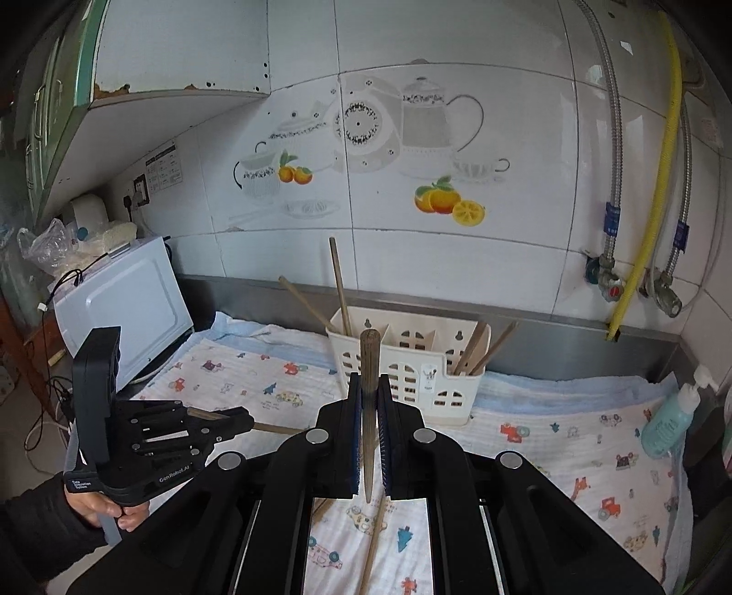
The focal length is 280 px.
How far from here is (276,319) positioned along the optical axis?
55.9cm

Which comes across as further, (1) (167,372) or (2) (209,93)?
(1) (167,372)

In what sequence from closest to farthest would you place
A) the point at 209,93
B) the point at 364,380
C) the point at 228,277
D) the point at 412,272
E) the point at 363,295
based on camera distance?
the point at 364,380 < the point at 209,93 < the point at 412,272 < the point at 363,295 < the point at 228,277

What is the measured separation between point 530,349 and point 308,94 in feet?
1.719

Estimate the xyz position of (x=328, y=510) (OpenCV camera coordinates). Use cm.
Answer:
(-4.3, 23.3, 26.9)

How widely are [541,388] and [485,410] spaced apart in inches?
4.61

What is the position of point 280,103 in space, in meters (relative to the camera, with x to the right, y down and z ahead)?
(-0.134, -0.330, 0.343)

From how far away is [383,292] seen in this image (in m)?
0.467

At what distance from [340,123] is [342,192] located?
108 millimetres

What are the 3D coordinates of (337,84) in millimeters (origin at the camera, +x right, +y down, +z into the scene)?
(-39, -324, 305)

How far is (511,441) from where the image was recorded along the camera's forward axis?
0.320 meters

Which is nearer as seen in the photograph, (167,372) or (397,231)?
(397,231)

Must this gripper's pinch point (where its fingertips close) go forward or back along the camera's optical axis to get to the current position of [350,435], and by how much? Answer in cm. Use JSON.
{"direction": "back", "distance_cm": 4.7}

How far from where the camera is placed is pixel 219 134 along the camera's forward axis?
0.400 meters

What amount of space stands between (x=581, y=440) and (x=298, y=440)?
0.422 meters

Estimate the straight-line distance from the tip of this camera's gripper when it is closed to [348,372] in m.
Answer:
0.243

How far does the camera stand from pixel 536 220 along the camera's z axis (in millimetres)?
319

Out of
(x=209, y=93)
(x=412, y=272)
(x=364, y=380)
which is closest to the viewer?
(x=364, y=380)

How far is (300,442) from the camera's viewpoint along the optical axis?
0.247 ft

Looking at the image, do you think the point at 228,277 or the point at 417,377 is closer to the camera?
the point at 417,377

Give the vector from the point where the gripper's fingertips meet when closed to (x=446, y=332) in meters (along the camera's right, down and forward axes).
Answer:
(0.102, -0.010, 0.216)

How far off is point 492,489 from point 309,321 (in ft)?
1.590

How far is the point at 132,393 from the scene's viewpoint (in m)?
0.430

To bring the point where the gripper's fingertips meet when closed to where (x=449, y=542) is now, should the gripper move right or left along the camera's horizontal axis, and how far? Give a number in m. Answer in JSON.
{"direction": "right", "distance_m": 0.016}

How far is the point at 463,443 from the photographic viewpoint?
13.08 inches

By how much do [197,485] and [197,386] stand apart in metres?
0.488

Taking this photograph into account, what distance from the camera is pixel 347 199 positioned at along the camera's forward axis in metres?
0.403
